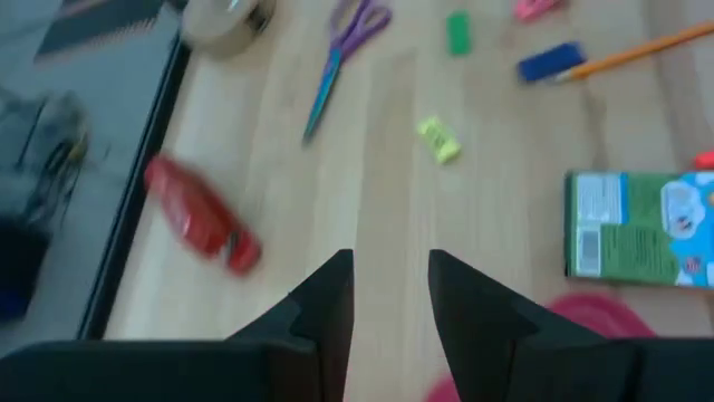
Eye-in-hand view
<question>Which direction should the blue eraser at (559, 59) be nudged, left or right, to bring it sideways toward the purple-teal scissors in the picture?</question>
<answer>left</answer>
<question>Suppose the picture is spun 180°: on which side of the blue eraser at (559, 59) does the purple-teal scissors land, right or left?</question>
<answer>right</answer>
